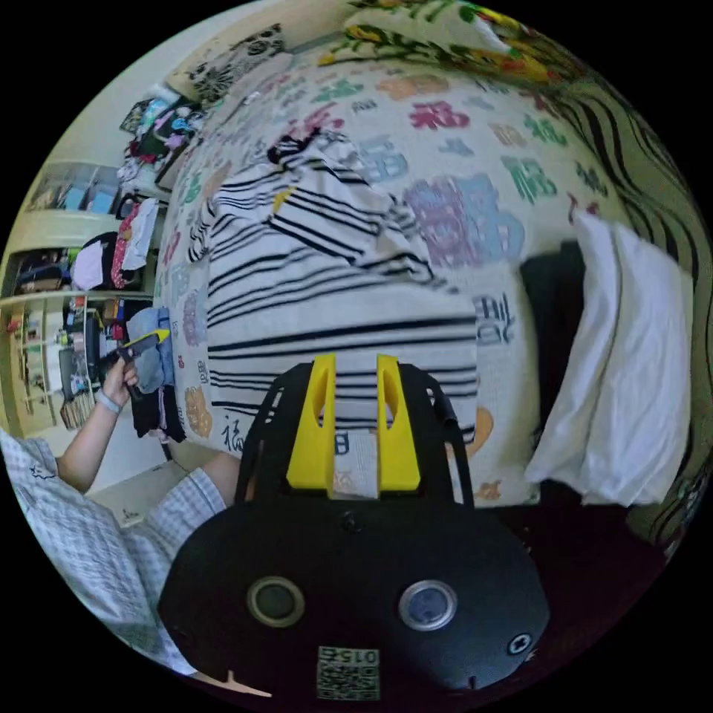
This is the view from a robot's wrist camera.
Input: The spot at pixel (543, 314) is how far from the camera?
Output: Close to 19.3 cm.
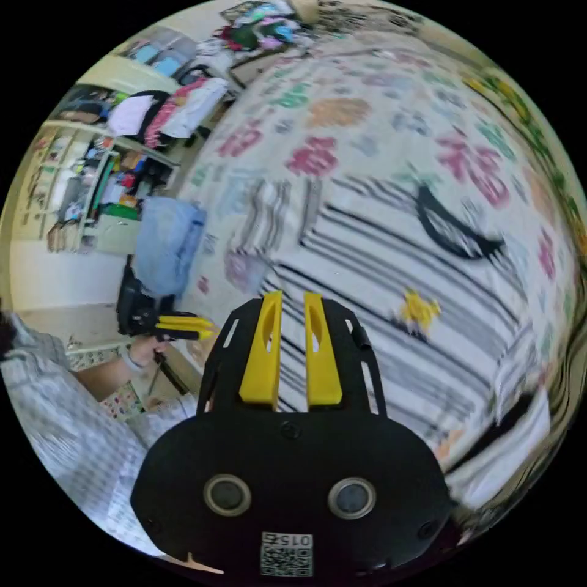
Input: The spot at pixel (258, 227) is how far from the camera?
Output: Close to 35.0 cm.
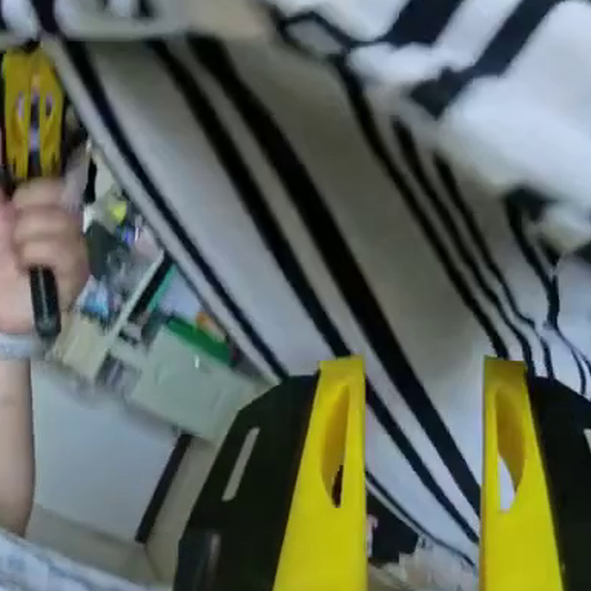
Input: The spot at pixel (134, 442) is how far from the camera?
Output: Close to 250.0 cm.
